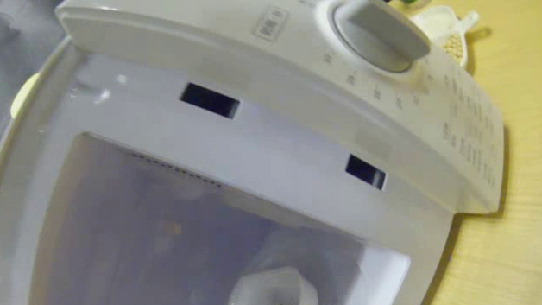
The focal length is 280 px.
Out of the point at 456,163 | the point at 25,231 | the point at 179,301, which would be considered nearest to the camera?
the point at 25,231

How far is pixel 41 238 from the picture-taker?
76 millimetres

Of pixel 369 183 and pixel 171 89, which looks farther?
pixel 369 183

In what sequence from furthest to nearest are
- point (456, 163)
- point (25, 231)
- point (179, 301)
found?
point (179, 301) > point (456, 163) > point (25, 231)

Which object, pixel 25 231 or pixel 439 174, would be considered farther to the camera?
pixel 439 174

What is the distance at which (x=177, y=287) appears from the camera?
1.151 feet

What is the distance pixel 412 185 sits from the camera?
0.135 metres

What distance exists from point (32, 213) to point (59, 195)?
1.5 cm

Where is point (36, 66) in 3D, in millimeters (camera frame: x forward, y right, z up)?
(460, -536, 296)

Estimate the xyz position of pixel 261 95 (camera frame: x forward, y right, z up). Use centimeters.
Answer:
(10.9, -0.3, 2.6)

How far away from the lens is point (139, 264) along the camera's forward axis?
34.8 centimetres

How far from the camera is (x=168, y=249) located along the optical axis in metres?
0.378

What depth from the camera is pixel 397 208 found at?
13.0 centimetres

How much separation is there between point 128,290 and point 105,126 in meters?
0.358

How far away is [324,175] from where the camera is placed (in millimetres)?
119

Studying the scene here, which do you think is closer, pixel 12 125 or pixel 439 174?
pixel 12 125

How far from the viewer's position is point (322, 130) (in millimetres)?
120

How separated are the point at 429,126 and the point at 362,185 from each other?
0.148 feet

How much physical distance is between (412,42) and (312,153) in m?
0.072

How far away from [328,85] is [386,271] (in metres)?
0.125

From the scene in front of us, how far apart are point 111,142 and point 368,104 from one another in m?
0.097

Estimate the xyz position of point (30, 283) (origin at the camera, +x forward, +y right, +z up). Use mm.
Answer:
(67, -99, -53)

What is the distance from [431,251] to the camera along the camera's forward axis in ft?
0.441
